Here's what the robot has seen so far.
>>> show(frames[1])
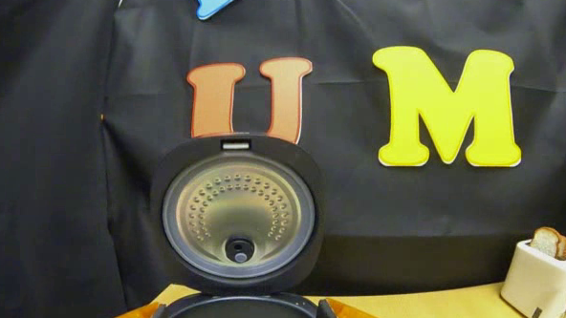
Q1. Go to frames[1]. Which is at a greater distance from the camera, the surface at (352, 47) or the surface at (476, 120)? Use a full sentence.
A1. Of the surface at (352, 47) and the surface at (476, 120), the more remote from the camera is the surface at (352, 47).

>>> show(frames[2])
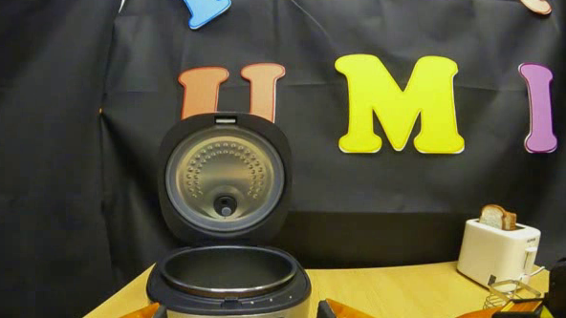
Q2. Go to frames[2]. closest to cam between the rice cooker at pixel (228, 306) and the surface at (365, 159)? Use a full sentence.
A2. Comparing the rice cooker at pixel (228, 306) and the surface at (365, 159), the smaller distance from the camera belongs to the rice cooker at pixel (228, 306).

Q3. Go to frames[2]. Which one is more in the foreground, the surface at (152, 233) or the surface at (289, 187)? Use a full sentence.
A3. Looking at the surface at (152, 233) and the surface at (289, 187), the camera sits closer to the surface at (289, 187).

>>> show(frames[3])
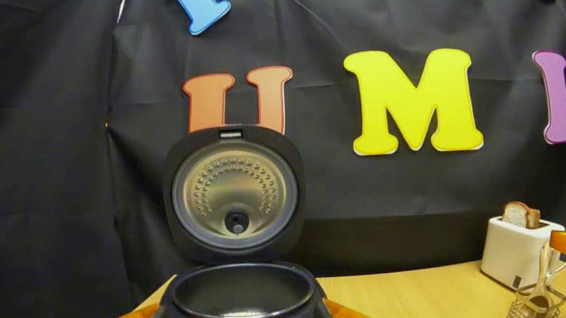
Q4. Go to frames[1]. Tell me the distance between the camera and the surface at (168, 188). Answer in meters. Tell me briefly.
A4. The depth of the surface at (168, 188) is 0.338 m.

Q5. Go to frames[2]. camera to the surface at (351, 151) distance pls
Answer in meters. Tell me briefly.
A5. The camera depth at the surface at (351, 151) is 0.732 m.

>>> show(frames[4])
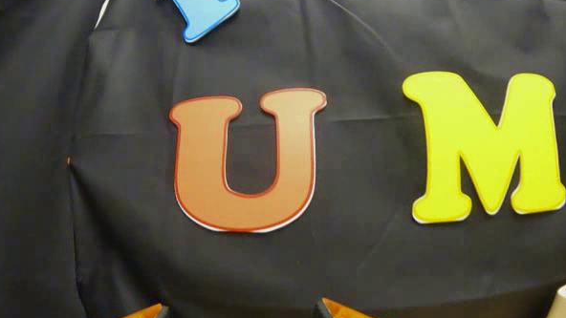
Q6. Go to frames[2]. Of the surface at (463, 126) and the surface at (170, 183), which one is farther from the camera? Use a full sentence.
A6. Between the surface at (170, 183) and the surface at (463, 126), the more distant from the lens is the surface at (463, 126).

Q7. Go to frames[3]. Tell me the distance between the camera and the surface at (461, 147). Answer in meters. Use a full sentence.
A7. Along the camera's viewing axis, the surface at (461, 147) is 0.627 m out.

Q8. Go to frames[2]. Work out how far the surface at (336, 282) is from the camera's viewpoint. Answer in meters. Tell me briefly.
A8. The surface at (336, 282) is at a depth of 0.640 m.

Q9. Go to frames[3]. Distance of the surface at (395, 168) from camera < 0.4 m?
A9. No

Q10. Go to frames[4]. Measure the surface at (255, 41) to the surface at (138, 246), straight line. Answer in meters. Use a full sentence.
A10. As the crow flies, the surface at (255, 41) to the surface at (138, 246) is 0.532 m.

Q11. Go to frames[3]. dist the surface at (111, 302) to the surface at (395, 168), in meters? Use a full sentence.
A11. The Euclidean distance from the surface at (111, 302) to the surface at (395, 168) measures 0.934 m.

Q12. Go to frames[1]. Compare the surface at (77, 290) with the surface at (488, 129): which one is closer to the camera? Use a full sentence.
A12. Out of the surface at (77, 290) and the surface at (488, 129), closest to the camera is the surface at (488, 129).

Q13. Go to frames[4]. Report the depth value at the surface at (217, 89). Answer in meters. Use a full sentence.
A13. The z-distance from the camera to the surface at (217, 89) is 0.580 m.

